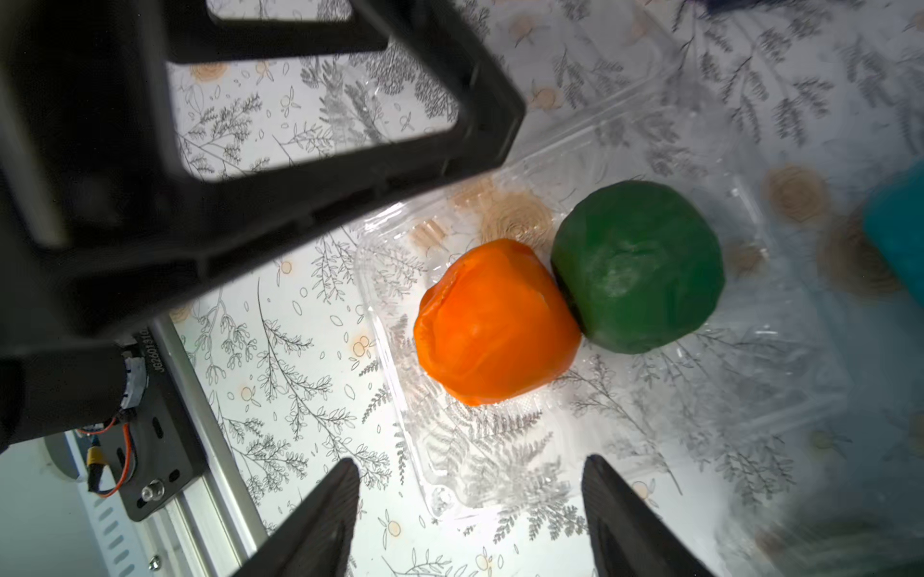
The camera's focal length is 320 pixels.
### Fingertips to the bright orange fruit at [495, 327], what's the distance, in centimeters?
4.9 centimeters

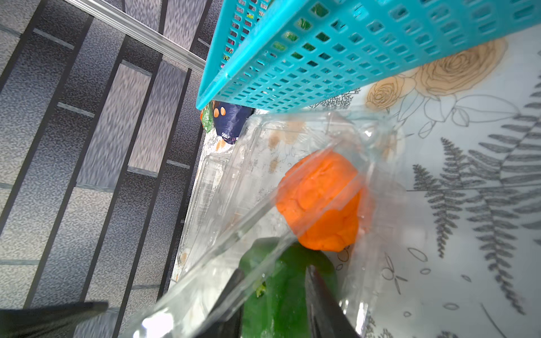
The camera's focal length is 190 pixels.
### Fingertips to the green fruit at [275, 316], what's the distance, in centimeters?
2.0 centimeters

